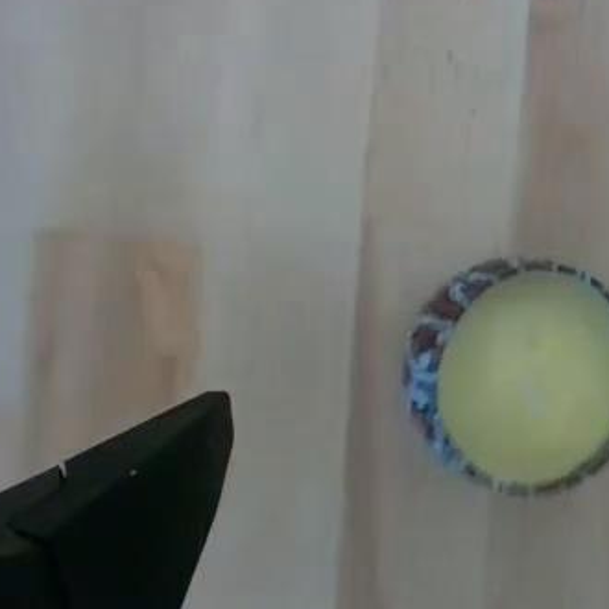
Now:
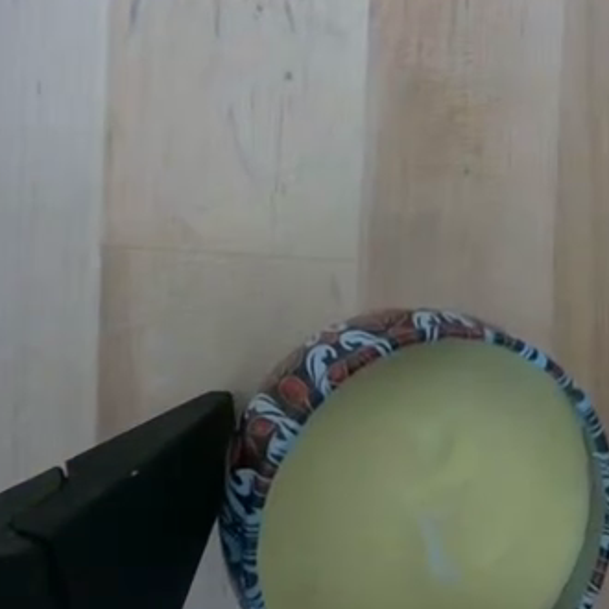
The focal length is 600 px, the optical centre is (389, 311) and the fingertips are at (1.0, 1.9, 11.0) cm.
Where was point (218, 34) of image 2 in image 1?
[432, 86]
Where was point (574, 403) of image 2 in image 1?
out of view
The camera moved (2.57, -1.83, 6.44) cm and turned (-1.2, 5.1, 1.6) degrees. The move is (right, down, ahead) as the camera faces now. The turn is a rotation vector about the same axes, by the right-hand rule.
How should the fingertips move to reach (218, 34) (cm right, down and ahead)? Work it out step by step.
Same point in image 1: (432, 86)
Lens distortion: small
With the camera's turn undone = (432, 86) rotated by (1.2, -5.1, -1.6) degrees = (372, 72)
Disparity in x = 372 - 218 = 154 px
Pixels from centre = 372 - 389 = -17 px
Depth = (focal length * move right - pixels from centre * move ahead) / disparity = (600 * 2.57 - (-17) * 6.44) / 154 = (1542 - (-109.48)) / 154 = 1651.48 / 154 = 10.7 cm
Right of the camera = (x - centre x) * depth / focal length = (218 - 389) * 10.7 / 600 = -3.0 cm
Down from the camera = (y - centre y) * depth / focal length = (34 - 311) * 10.7 / 600 = -4.9 cm
Offset = (right, down, depth) - fingertips = (-3.0, -4.9, 10.7) - (1.0, 1.9, 11.0) = (-4.0, -6.8, -0.3) cm
Between the fingers? no
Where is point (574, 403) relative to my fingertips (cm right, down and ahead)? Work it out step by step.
Same point in image 1: out of view, so can't triangulate
Estimated depth ≈ 9.7 cm
Right of the camera = (x - centre x) * depth / focal length = (574 - 389) * 9.7 / 600 = 3.0 cm
Down from the camera = (y - centre y) * depth / focal length = (403 - 311) * 9.7 / 600 = 1.5 cm
Offset = (right, down, depth) - fingertips = (3.0, 1.5, 9.7) - (1.0, 1.9, 11.0) = (2.0, -0.4, -1.3) cm
Between the fingers? maybe
